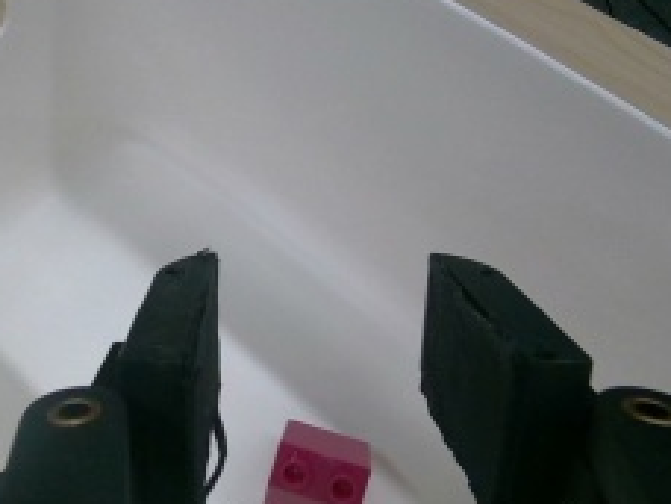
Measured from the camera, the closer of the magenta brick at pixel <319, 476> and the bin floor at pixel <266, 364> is the magenta brick.
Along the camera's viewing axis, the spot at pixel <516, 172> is 18.7 cm out.
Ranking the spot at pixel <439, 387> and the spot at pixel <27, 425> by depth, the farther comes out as the spot at pixel <439, 387>.
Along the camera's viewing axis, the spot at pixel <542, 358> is 6.9 cm out.
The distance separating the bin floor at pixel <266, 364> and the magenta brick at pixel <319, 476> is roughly 5.8 cm.
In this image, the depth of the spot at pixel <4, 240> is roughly 27.2 cm.
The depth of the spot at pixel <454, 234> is 22.2 cm.
